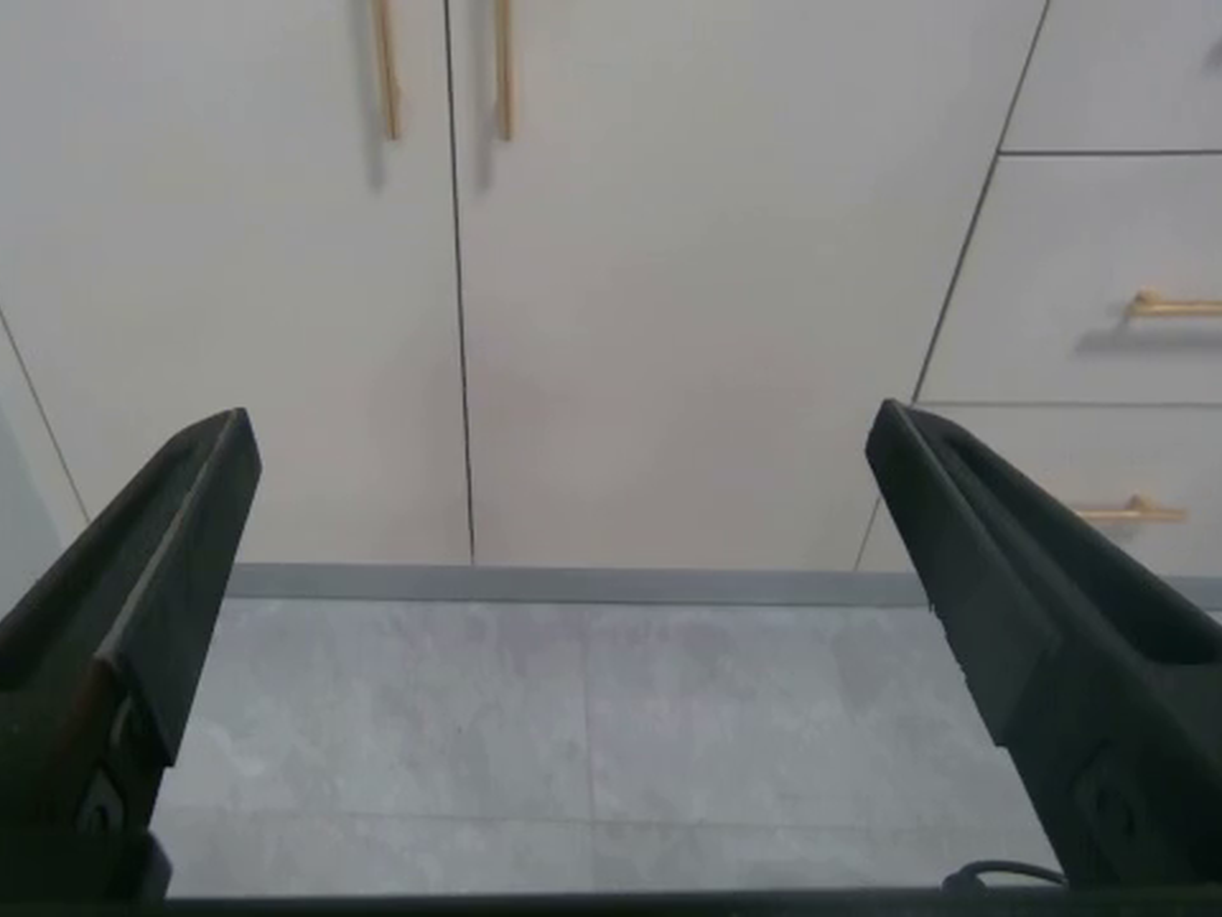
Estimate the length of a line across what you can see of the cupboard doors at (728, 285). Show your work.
Actual size ≈ 41.7 cm
Edge pixels: (462, 285), (945, 285)
Size in the image = 945 - 462 = 483 px
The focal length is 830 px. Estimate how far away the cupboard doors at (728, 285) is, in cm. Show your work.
Distance from the camera = focal length · actual size / size in the image = 830 · 41.7 / 483 = 71.7 cm
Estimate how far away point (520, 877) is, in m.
0.793
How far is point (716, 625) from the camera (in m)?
1.001
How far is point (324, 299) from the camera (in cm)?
71.2
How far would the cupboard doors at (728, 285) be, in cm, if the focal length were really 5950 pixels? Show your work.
Distance from the camera = focal length · actual size / size in the image = 5950 · 41.7 / 483 = 513.7 cm
